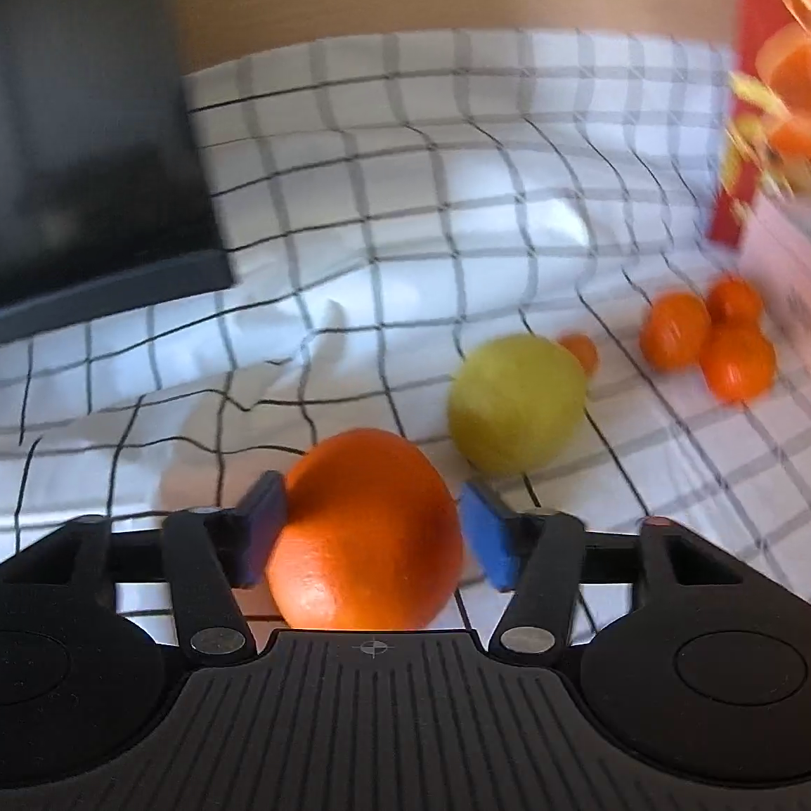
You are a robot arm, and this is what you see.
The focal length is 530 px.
Under the convention that brightness falls off with distance from the lens in a depth image, which object shows up more dimly, the yellow-green fruit near (516, 396) or the large orange near (368, 552)?
Answer: the yellow-green fruit
With equal real widths, which would appear wider in the image: the large orange near (368, 552) or the yellow-green fruit near (516, 396)?
Answer: the large orange
To crop the large orange near (368, 552) out of this picture while leaving the yellow-green fruit near (516, 396) in, which edge, right or left, should the crop come from?
Answer: left
Would the yellow-green fruit near (516, 396) have to move rightward in the image to sit directly above or below the large orange near (368, 552)?
Answer: no
Tapping the pink box near (805, 289) on its right edge sends it which way, toward the centre or away from the centre of the image?
Answer: toward the centre
